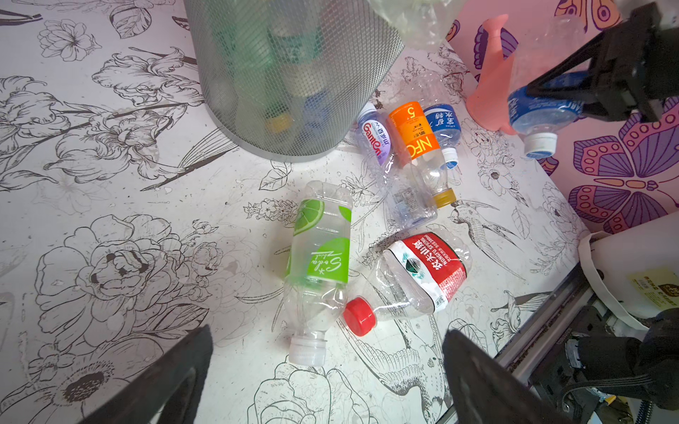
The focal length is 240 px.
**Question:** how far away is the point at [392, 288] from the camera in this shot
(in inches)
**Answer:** 11 in

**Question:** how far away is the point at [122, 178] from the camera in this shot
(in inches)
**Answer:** 10 in

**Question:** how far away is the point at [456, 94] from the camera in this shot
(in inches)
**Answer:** 21 in

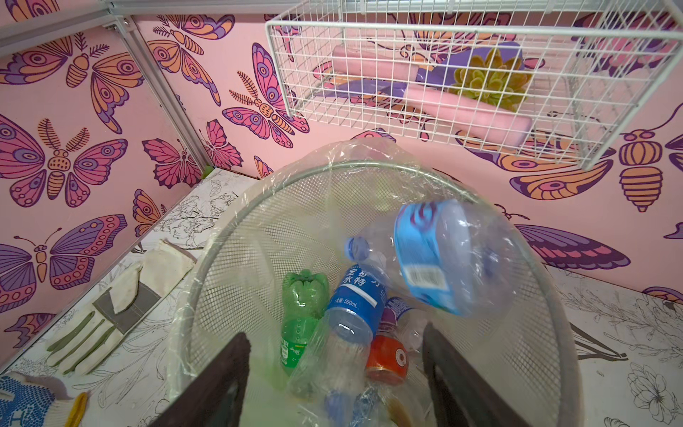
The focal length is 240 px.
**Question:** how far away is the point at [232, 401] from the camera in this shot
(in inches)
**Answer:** 3 in

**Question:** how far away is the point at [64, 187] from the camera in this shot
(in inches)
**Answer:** 20 in

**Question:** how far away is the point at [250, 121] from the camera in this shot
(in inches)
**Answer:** 23 in

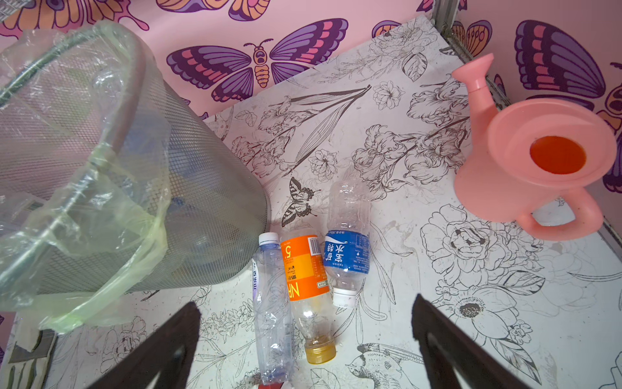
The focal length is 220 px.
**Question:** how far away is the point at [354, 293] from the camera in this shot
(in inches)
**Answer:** 11 in

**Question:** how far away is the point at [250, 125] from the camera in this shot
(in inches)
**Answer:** 20 in

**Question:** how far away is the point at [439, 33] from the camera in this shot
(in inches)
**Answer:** 17 in

